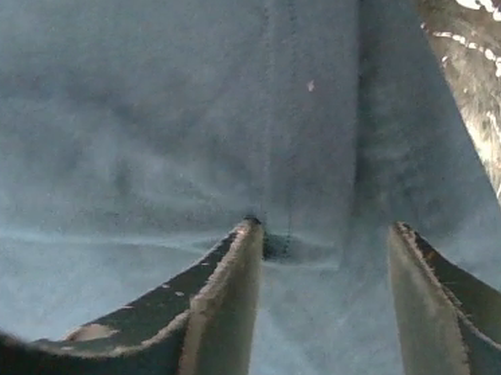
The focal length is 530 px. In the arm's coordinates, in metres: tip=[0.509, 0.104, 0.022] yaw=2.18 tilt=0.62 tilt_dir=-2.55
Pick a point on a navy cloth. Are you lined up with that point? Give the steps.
Navy cloth: pixel (98, 110)
Spot straight below the gripper: (322, 219)
Offset right in the image ≈ -0.065 m
Offset up in the image ≈ 0.034 m
Image right, in the arm's axes = (cos(yaw), sin(yaw)) = (cos(2.18), sin(2.18)) = (-0.572, 0.820)
Image up, in the arm's axes = (-sin(yaw), cos(yaw)) = (-0.820, -0.572)
Move = offset right × image right + offset up × image up = -0.065 × (-0.572, 0.820) + 0.034 × (-0.820, -0.572) = (0.009, -0.073) m
Goal = tip + move = (0.509, 0.104) + (0.009, -0.073) = (0.518, 0.031) m
Distance to move = √(0.009² + (-0.073)²) = 0.074 m
Lined up (within 0.02 m)? 0.074 ≥ 0.02, so no
